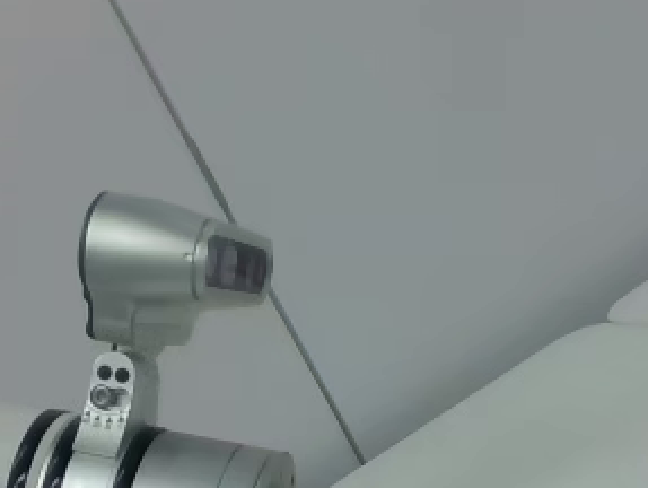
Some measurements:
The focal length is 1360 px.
Depth check: which is nearer the camera, the point at 644,315 or the point at 588,457?
point at 588,457
Find the distance between the point at 547,39 and the camera. Answer in inches. Digits only.
36.1
How far away does the point at 249,477 sit from the point where this was shot? Answer in inches. Digits only.
17.4
Checking: how far is the point at 95,75 from my camera right now? Answer in inches. Digits only.
32.3
So is the point at 353,294 further from the camera than 60 in, would you say? (yes/no)
no
Let me know the depth of the point at 427,136. Answer in inches. Digits only.
35.2
how far is the point at 427,136 from the point at 644,315 in real life
Answer in inches. Digits only.
7.0
